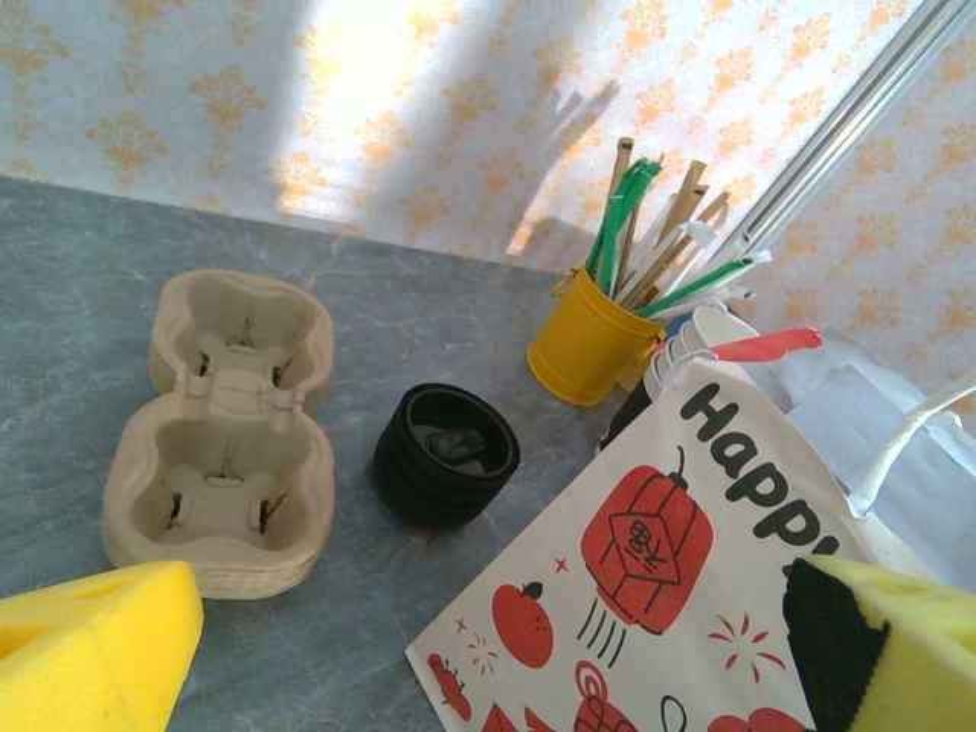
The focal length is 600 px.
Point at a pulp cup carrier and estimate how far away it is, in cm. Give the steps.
Pixel: (221, 435)
Edges: (141, 410), (333, 465)
Size in the image = √((333 − 141)² + (465 − 410)²) = 200 px
Physical size ≈ 10.1 cm
Depth = focal length × physical size / size in the image = 600 × 10.1 / 200 = 30.3 cm
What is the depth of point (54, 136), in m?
0.487
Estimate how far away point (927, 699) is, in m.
0.064
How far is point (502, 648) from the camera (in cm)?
27.9
